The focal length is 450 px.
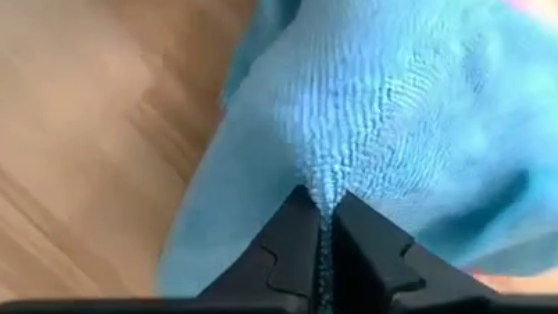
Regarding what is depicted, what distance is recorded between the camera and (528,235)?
16.7 centimetres

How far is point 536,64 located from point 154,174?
0.162 metres

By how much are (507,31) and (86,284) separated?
0.657 ft

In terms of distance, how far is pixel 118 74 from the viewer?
20.2cm

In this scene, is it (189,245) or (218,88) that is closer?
(189,245)

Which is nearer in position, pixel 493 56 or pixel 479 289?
pixel 479 289

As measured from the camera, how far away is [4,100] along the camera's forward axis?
0.195 metres

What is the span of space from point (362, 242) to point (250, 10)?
159 mm

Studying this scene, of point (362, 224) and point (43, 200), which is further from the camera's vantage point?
point (43, 200)

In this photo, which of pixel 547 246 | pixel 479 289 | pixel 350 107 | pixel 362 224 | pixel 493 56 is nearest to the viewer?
pixel 479 289

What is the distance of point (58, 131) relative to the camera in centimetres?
20.0

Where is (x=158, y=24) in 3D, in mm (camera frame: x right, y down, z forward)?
(-55, -61, 203)

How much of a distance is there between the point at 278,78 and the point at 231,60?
84mm

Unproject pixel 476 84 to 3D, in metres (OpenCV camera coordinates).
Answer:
(0.063, -0.023, 0.141)

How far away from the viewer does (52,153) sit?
0.200m

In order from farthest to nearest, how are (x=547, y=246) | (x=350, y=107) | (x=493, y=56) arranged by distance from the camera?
(x=547, y=246)
(x=493, y=56)
(x=350, y=107)

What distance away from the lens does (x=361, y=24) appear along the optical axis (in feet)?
0.433

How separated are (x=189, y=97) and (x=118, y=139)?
37mm

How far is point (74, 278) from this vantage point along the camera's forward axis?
0.671 feet

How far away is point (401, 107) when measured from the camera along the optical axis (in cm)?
12.3

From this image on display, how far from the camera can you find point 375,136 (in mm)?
116

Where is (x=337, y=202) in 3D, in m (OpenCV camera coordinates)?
(0.012, 0.009, 0.096)
